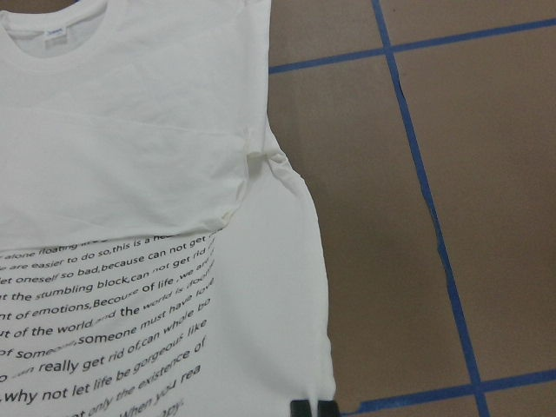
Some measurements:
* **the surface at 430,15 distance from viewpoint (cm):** 52
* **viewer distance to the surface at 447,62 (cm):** 50
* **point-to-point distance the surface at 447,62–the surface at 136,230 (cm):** 43
